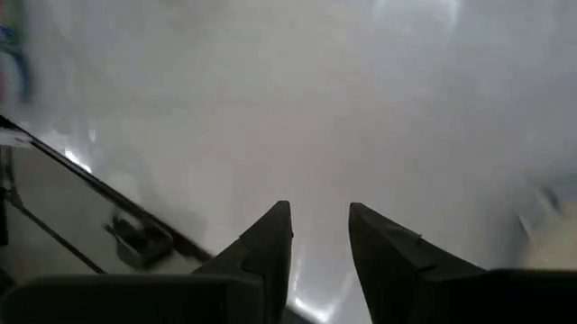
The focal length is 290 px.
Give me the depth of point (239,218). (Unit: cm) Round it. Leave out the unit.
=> 30
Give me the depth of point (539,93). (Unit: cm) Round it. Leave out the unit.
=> 17
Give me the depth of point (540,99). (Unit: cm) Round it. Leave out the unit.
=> 17
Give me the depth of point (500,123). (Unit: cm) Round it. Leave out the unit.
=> 19
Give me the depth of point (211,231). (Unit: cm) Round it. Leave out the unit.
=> 32
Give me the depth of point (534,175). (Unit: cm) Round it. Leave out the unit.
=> 18
